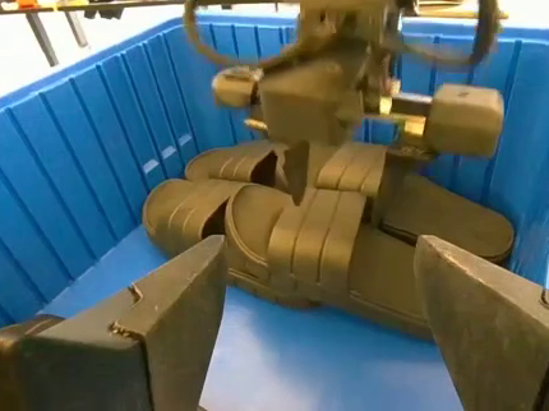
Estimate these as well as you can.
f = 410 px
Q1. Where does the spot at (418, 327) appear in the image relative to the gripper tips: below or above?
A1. below

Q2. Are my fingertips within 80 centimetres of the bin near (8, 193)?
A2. yes

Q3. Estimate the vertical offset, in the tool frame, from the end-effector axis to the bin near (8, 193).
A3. down by 6.9 centimetres

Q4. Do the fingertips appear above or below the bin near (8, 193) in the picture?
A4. below

